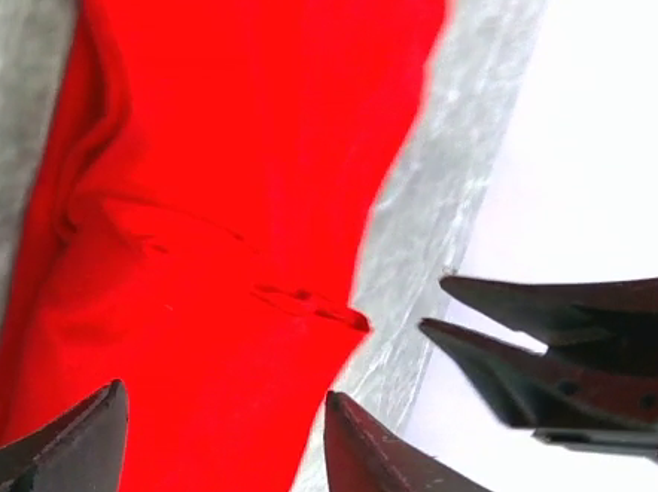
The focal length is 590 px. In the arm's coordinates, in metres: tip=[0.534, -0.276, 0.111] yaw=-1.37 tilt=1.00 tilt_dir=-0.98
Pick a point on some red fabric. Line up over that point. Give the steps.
Red fabric: pixel (238, 106)
Going straight down, the gripper lands at: (58, 325)
Error right in the image ~ 0.082 m
Error up in the image ~ 0.053 m
Image right, in the arm's axes = (cos(yaw), sin(yaw)) = (cos(-1.37), sin(-1.37)) = (0.199, -0.980)
Image up, in the arm's axes = (-sin(yaw), cos(yaw)) = (0.980, 0.199)
Move = error right * image right + error up * image up = 0.082 * (0.199, -0.980) + 0.053 * (0.980, 0.199) = (0.068, -0.070) m
Target = tip + move = (0.534, -0.276) + (0.068, -0.070) = (0.602, -0.346) m
Distance to move = sqrt(0.068**2 + (-0.070)**2) = 0.098 m
Lined up already (within 0.02 m)? 0.098 >= 0.02, so no
